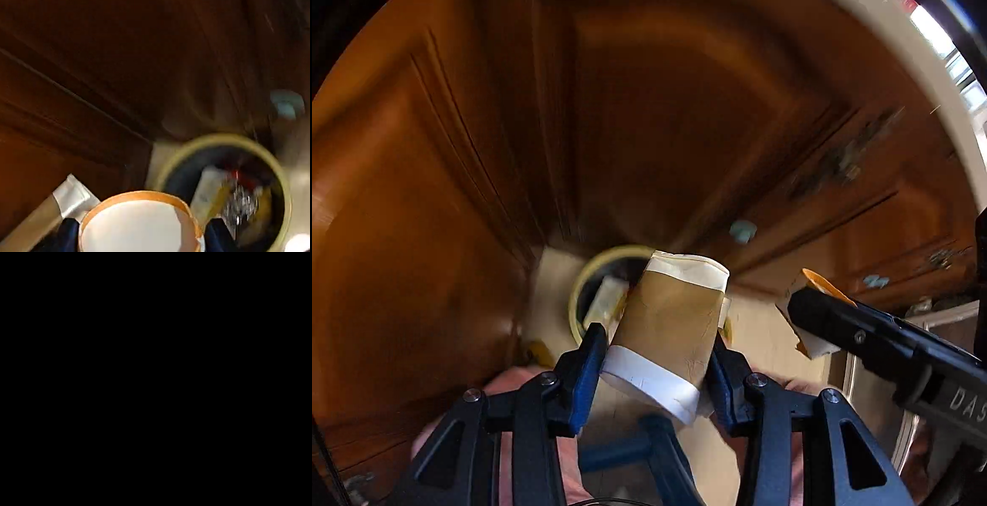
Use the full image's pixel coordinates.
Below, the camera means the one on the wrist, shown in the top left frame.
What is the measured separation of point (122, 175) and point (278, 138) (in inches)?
14.08

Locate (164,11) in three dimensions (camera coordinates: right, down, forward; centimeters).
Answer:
(0.7, -7.8, 18.5)

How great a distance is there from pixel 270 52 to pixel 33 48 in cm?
24.7

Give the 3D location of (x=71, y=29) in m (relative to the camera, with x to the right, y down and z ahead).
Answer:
(-0.072, -0.086, 0.238)

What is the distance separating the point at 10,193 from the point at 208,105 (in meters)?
0.294

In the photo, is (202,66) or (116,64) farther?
(116,64)

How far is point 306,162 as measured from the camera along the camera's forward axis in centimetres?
56.0

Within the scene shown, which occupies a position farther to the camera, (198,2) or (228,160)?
(228,160)

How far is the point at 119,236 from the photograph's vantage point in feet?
0.357

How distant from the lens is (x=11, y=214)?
36.3 centimetres

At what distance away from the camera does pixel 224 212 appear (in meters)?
0.563

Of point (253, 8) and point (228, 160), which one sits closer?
point (253, 8)

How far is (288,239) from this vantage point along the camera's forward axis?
568 mm

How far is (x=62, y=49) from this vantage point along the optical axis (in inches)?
11.34

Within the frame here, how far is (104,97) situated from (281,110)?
0.268 metres

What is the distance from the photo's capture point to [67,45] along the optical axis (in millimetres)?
278

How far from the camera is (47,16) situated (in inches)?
8.75

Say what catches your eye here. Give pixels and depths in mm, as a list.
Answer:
- round trash bin (278,183): 420 mm
